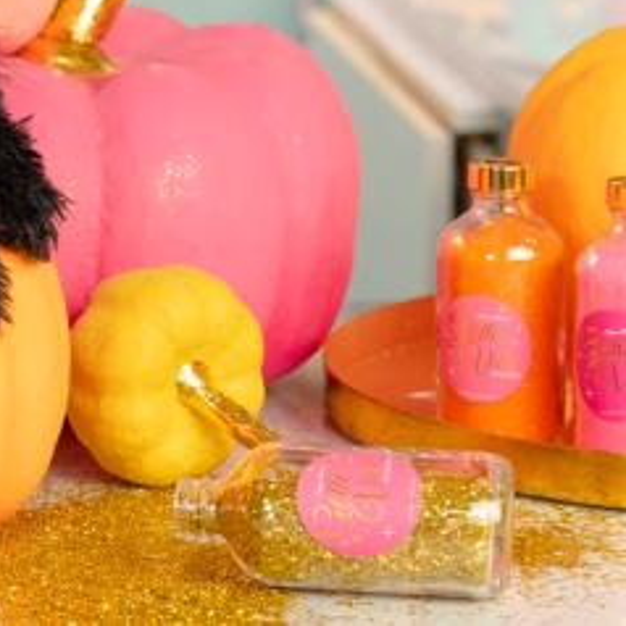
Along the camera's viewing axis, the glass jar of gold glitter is 1.27m out.
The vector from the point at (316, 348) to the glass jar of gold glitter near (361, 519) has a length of 0.25m.
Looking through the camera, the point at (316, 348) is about 1.51m away.
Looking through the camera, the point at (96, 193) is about 1.44m away.
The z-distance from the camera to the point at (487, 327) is 1.38m.
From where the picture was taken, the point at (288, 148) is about 1.49m away.
